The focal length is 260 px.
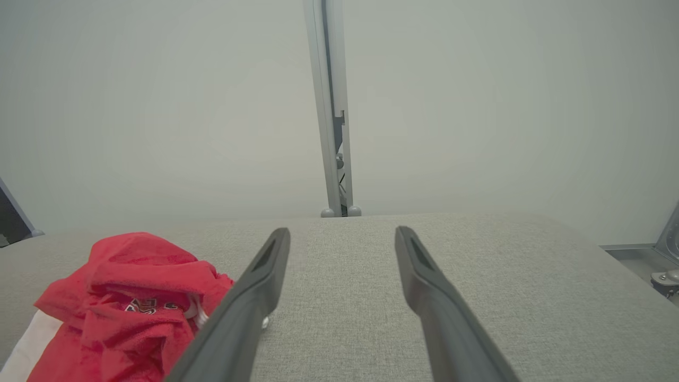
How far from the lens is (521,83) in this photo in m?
0.572

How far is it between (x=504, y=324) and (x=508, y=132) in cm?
55.4

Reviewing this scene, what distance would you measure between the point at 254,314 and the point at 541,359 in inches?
9.63

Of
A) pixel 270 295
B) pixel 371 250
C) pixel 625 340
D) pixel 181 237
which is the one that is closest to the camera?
pixel 270 295

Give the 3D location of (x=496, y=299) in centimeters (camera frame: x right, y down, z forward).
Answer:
(15.7, 8.8, 25.9)

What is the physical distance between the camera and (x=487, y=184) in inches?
27.17

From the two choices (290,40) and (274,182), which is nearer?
(290,40)

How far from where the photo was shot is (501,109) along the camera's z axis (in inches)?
23.64

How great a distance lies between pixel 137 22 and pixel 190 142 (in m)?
0.270

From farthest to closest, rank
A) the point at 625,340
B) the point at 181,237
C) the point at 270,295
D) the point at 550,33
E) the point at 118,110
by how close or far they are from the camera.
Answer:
1. the point at 118,110
2. the point at 550,33
3. the point at 181,237
4. the point at 625,340
5. the point at 270,295

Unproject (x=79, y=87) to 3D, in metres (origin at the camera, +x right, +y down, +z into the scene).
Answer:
(-0.630, -0.302, 0.608)

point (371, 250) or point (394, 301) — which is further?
point (371, 250)

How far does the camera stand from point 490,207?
721 millimetres

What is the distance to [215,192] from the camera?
0.735 metres

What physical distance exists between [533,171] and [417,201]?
0.988 ft

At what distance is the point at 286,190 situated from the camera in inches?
28.69

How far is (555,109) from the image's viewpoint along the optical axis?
592mm

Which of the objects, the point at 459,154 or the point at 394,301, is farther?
the point at 459,154

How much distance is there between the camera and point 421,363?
206 mm

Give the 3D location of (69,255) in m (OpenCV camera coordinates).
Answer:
(-0.429, 0.069, 0.401)

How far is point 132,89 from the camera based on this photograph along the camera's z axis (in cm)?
61.2

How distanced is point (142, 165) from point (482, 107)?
34.59 inches

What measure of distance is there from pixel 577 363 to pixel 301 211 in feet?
2.125
